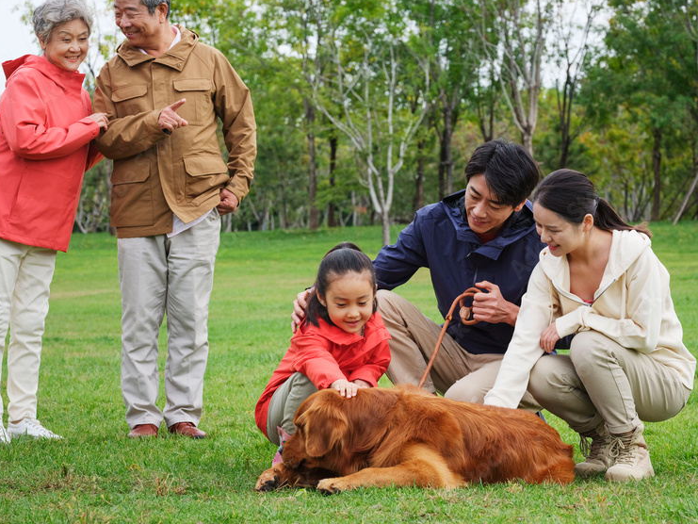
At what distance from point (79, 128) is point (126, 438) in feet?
6.34

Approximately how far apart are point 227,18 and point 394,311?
3125 cm

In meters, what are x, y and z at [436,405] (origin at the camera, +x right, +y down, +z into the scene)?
(0.41, 0.67, 4.02)

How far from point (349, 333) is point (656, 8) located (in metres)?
36.5

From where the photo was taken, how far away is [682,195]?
5781 centimetres

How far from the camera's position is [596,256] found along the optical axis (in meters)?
4.42

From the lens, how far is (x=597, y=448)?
462 cm

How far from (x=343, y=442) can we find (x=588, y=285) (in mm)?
1554

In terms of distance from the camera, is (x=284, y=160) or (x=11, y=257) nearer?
(x=11, y=257)

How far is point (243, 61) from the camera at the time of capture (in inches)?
1304

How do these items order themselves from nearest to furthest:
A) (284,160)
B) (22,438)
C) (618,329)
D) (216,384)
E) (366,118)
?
(618,329), (22,438), (216,384), (366,118), (284,160)

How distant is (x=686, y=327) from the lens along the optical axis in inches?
450

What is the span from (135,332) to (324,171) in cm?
5072

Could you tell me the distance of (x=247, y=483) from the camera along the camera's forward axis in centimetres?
428

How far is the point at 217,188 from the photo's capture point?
574 cm

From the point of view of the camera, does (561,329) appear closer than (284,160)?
Yes

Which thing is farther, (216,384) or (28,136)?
(216,384)

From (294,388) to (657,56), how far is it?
3701 cm

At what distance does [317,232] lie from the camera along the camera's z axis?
39099 millimetres

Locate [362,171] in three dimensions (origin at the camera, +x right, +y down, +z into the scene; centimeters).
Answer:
(59, -403, 3856)

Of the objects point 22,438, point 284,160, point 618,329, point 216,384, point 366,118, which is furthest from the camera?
point 284,160

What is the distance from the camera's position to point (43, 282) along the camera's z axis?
214 inches

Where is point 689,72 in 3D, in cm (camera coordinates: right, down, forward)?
(1442, -803, 3653)
